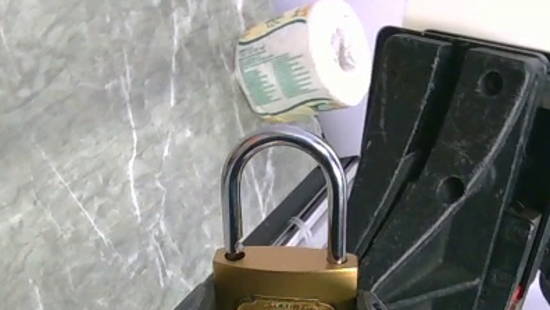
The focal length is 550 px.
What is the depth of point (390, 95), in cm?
17.7
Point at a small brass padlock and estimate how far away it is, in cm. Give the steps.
Pixel: (286, 299)
Edges: (225, 246), (345, 246)
Span in pixels = 345 - 225 = 120 px
Actual span ≈ 3.0 cm
Depth = focal length × actual span / span in pixels = 550 × 3.0 / 120 = 13.8 cm
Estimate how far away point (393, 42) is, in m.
0.176
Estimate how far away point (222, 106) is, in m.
0.502
